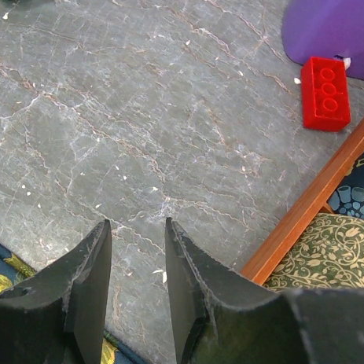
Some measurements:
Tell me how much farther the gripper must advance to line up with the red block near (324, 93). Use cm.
16.8 centimetres.
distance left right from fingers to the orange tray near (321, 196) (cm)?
12.5 centimetres to the right.
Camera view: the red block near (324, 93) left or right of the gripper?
Right.
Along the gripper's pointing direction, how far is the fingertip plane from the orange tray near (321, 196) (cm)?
6.2 centimetres.
